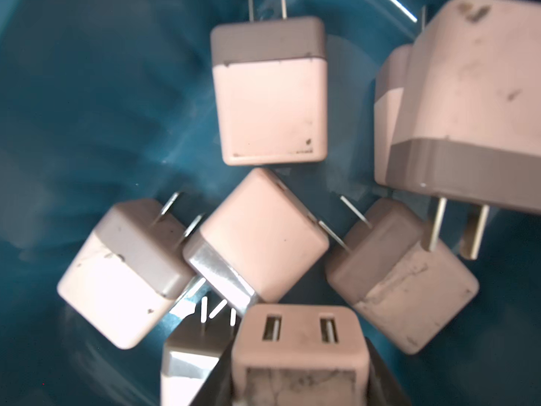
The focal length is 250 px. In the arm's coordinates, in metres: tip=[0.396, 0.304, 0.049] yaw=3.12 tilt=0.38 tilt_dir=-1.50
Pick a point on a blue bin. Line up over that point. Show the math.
Blue bin: pixel (89, 128)
Going straight down, the gripper lands at: (305, 354)
Offset right in the picture: about -0.078 m
Offset up in the picture: about 0.077 m
Picture right, in the arm's axes = (cos(yaw), sin(yaw)) = (cos(3.12), sin(3.12)) = (-1.000, 0.022)
Picture up, in the arm's axes = (-sin(yaw), cos(yaw)) = (-0.022, -1.000)
Move = offset right * picture right + offset up * picture up = -0.078 * (-1.000, 0.022) + 0.077 * (-0.022, -1.000) = (0.076, -0.079) m
Target = tip + move = (0.396, 0.304) + (0.076, -0.079) = (0.472, 0.225) m
Distance to move = sqrt(0.076^2 + (-0.079)^2) = 0.110 m
Lined up already (within 0.02 m)? 0.110 >= 0.02, so no
